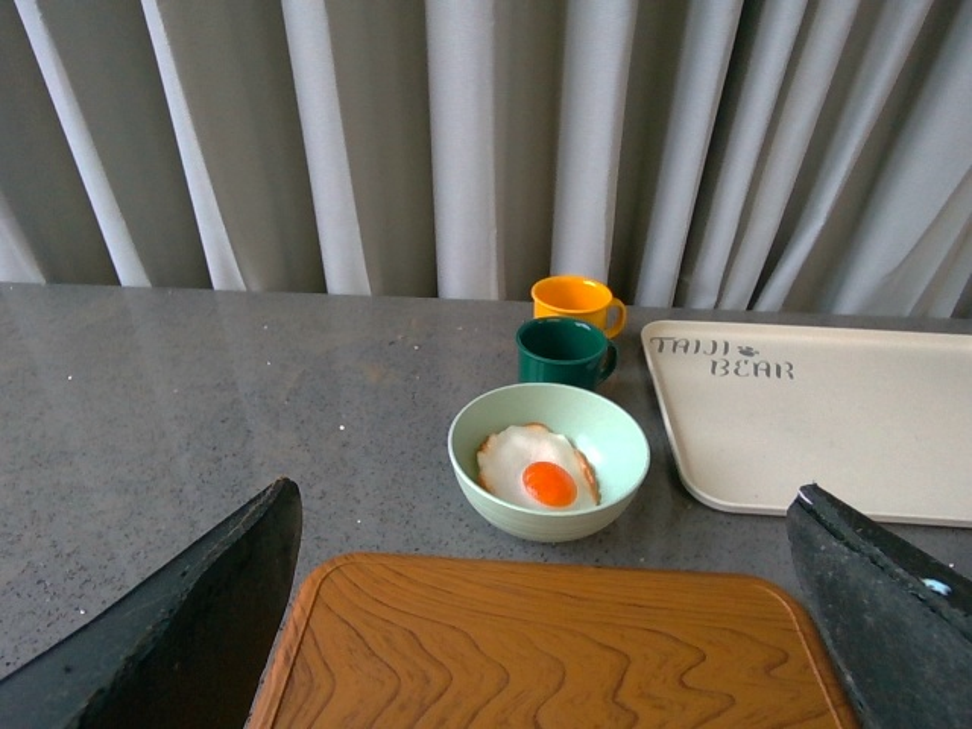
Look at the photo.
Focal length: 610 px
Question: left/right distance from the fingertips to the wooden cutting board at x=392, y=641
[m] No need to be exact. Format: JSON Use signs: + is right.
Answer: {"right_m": -0.06}

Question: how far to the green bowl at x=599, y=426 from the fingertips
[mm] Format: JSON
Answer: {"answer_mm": 348}

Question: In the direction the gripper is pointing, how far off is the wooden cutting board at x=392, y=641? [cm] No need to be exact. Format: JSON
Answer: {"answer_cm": 13}

